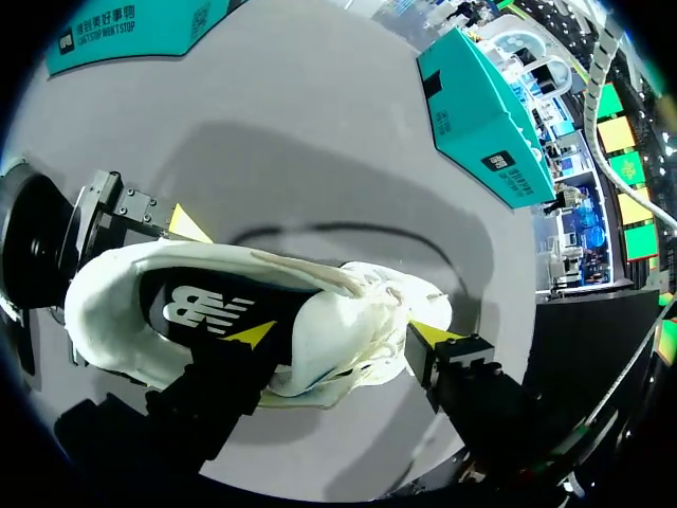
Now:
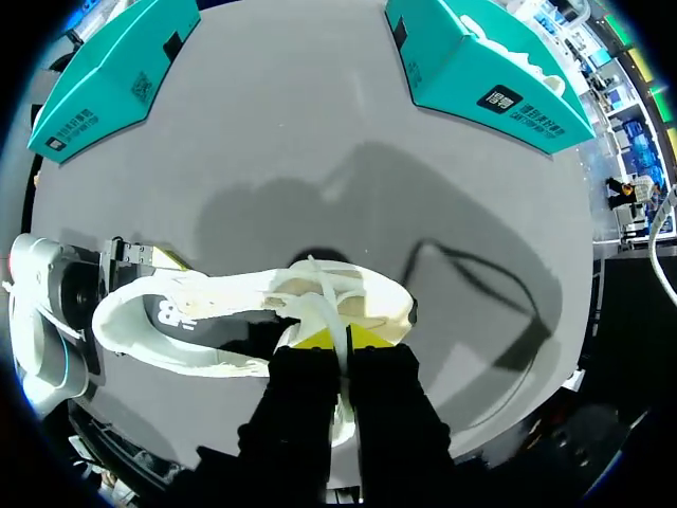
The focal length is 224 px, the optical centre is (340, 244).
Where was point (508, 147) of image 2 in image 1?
[487, 198]
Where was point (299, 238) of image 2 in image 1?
[348, 240]
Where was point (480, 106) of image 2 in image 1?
[482, 162]
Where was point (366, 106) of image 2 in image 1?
[404, 137]
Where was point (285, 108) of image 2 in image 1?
[343, 111]
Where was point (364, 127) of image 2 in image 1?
[403, 155]
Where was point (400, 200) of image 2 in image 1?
[423, 224]
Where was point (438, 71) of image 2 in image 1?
[469, 129]
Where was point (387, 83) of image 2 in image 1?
[418, 123]
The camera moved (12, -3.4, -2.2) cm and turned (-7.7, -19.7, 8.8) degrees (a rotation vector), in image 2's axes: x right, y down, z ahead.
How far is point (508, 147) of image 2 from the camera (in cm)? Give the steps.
Same point in image 1: (487, 198)
Lens distortion: too large to triangulate
Depth by eye ≈ 27.5 cm
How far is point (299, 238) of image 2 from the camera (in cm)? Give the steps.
Same point in image 1: (348, 240)
Lens distortion: small
With the camera's turn undone = (348, 240) rotated by (7.7, 19.7, -8.8) degrees = (426, 200)
Parallax in x = 426 - 299 = 127 px
Pixels from centre = 426 - 340 = 86 px
Depth = (focal length * move right - pixels from centre * move ahead) / parallax = (224 * 12 - 86 * (-2.2)) / 127 = (2688 - (-189.2)) / 127 = 2877.2 / 127 = 22.7 cm
